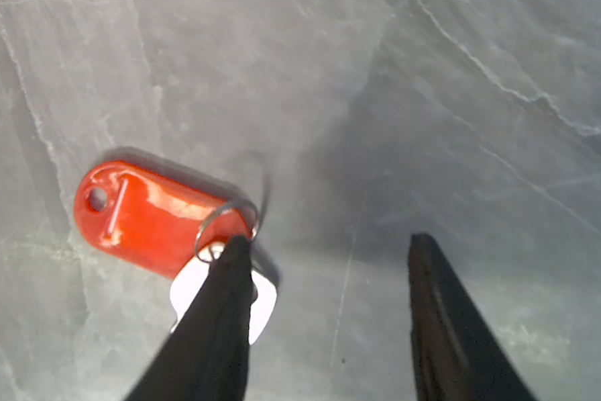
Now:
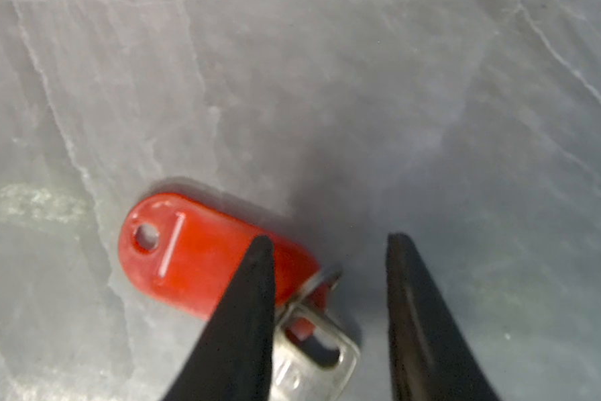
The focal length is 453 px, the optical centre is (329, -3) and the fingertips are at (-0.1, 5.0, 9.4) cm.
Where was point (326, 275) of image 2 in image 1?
[250, 228]
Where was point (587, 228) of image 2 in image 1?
[475, 181]
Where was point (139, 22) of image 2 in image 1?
[97, 17]
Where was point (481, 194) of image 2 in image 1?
[383, 154]
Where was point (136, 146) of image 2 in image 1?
[92, 121]
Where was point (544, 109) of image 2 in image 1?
[435, 79]
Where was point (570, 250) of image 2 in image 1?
[461, 201]
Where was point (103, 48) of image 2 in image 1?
[67, 40]
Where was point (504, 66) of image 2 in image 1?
[400, 43]
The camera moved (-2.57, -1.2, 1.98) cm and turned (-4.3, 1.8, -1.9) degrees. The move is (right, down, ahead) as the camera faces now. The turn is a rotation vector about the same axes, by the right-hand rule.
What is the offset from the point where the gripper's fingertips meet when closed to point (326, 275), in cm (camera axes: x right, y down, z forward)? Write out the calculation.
Same point in image 1: (250, 228)
Lens distortion: small
With the camera's turn undone = (250, 228) rotated by (4.3, -1.8, 1.9) degrees = (231, 185)
Shift in x = 231 − 326 = -95 px
Pixels from centre = 231 − 329 = -98 px
Depth = (focal length × move right − pixels from centre × move ahead) / shift = (453 × (-2.57) − (-98) × 1.98) / (-95) = (-1164.21 − (-194.04)) / (-95) = -970.17 / (-95) = 10.2 cm
Right of the camera ≈ -0.1 cm
Down from the camera ≈ 5.9 cm
Offset = (right, down, depth) − fingertips = (-0.1, 5.9, 10.2) − (-0.1, 5.0, 9.4) = (0.0, 0.9, 0.8) cm
Between the fingers? maybe
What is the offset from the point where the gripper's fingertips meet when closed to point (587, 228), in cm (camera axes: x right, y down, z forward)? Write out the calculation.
Same point in image 1: (475, 181)
Lens distortion: small
With the camera's turn undone = (475, 181) rotated by (4.3, -1.8, 1.9) degrees = (450, 145)
Shift in x = 450 − 587 = -137 px
Pixels from centre = 450 − 329 = 121 px
Depth = (focal length × move right − pixels from centre × move ahead) / shift = (453 × (-2.57) − 121 × 1.98) / (-137) = (-1164.21 − 239.58) / (-137) = -1403.79 / (-137) = 10.2 cm
Right of the camera ≈ 5.8 cm
Down from the camera ≈ 4.9 cm
Offset = (right, down, depth) − fingertips = (5.8, 4.9, 10.2) − (-0.1, 5.0, 9.4) = (5.9, -0.1, 0.8) cm
Between the fingers? no
